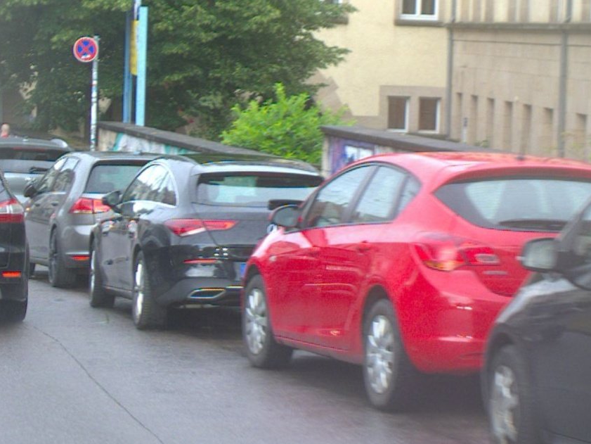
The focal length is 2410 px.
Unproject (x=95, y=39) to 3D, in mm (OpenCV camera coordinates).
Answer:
(-3758, -3404, 45125)

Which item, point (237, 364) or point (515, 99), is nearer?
point (237, 364)

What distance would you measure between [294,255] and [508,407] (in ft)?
15.8

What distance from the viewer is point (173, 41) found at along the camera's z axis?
47.9 metres

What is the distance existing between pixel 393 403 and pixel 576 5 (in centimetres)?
4610

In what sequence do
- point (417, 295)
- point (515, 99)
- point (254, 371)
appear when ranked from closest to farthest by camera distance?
point (417, 295) → point (254, 371) → point (515, 99)

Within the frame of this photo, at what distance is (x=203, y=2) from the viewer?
4695 centimetres

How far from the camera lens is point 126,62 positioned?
47861 mm

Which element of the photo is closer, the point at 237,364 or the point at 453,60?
the point at 237,364

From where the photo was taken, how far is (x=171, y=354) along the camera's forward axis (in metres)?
17.1

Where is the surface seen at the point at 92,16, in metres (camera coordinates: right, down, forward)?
(-3.82, -3.84, 45.22)

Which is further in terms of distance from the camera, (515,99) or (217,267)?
(515,99)

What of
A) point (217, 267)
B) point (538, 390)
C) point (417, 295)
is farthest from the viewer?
point (217, 267)

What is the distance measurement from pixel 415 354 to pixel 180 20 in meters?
33.0

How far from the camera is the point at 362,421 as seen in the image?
529 inches

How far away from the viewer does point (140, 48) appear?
4814 centimetres

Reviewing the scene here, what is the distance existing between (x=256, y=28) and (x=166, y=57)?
190 inches

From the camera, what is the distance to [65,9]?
152 feet

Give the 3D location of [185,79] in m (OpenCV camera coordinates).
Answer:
(-2.14, -2.74, 46.56)

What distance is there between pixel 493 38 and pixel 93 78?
24.5m

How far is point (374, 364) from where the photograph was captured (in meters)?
14.4

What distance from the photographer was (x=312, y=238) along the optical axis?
1554 centimetres

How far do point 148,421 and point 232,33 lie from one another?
110ft
